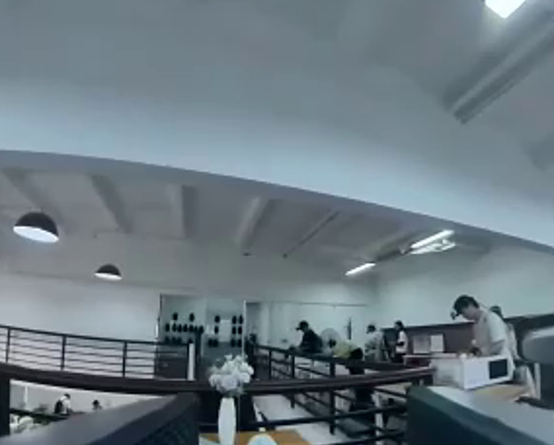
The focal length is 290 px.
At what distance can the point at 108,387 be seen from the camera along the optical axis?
47.87 inches

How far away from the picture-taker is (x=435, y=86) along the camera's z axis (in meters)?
2.667

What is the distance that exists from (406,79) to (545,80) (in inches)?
60.18

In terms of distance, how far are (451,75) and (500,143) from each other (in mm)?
1063

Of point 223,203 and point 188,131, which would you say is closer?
point 188,131

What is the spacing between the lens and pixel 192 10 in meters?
2.139

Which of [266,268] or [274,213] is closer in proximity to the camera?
[274,213]

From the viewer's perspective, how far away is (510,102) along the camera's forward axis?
8.462ft

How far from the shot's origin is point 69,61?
1.714 meters

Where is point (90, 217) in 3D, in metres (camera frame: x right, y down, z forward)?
(-3.936, -0.159, 5.771)

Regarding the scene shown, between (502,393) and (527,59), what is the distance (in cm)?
294.3

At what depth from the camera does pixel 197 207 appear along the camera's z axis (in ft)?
19.066

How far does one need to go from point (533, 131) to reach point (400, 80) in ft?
6.493

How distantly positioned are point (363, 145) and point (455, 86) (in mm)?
1520

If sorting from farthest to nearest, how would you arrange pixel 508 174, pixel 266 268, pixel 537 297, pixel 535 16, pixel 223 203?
pixel 266 268
pixel 223 203
pixel 537 297
pixel 508 174
pixel 535 16

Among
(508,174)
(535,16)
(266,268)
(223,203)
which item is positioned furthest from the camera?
(266,268)

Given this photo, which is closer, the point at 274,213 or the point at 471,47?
the point at 471,47

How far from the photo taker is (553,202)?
114.38 inches

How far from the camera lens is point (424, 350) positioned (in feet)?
17.966

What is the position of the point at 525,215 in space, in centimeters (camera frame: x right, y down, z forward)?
(266.3, -12.9, 256.5)

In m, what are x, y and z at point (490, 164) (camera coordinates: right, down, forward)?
(2.206, -0.647, 2.625)

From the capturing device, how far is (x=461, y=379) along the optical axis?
6.233ft

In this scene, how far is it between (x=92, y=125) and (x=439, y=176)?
2.566 metres
